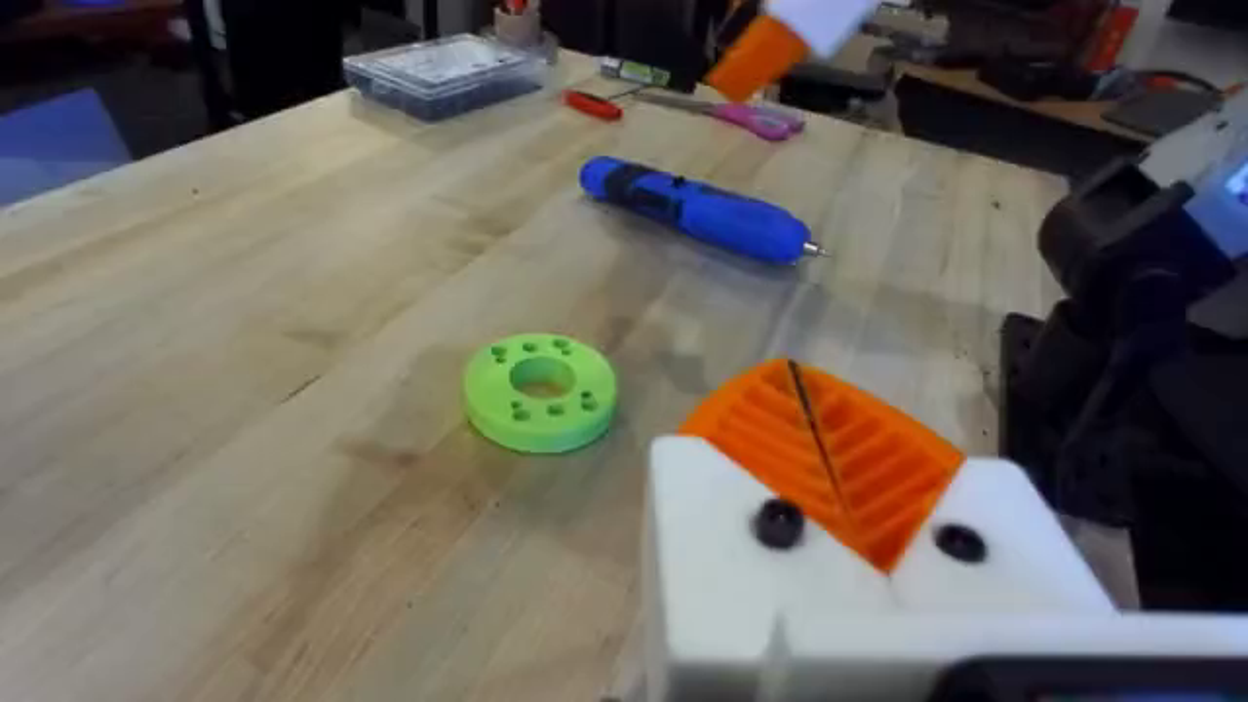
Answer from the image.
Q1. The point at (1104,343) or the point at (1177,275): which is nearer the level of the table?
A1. the point at (1104,343)

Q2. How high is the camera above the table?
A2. 28.3cm

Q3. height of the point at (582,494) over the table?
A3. 0.0cm

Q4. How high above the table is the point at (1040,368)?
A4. 4.5cm

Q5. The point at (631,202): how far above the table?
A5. 1.7cm

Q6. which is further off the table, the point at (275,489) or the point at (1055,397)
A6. the point at (1055,397)

